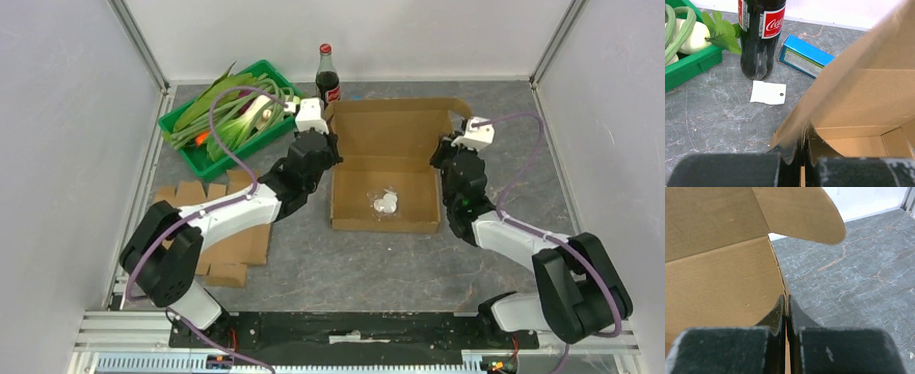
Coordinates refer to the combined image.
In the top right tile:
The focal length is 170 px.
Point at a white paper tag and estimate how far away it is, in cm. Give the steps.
Pixel: (768, 92)
Endpoints: (751, 90), (785, 95)
Apparent size = sqrt((785 - 751)**2 + (95 - 90)**2) = 34 px
True size ~ 6.7 cm
Distance from the camera = focal length * true size / apparent size = 170 * 6.7 / 34 = 33.5 cm
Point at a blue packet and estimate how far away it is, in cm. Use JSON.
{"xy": [805, 54], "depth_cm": 35.3}
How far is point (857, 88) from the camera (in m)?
0.168
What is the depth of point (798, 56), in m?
0.359
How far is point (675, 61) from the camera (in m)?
0.263
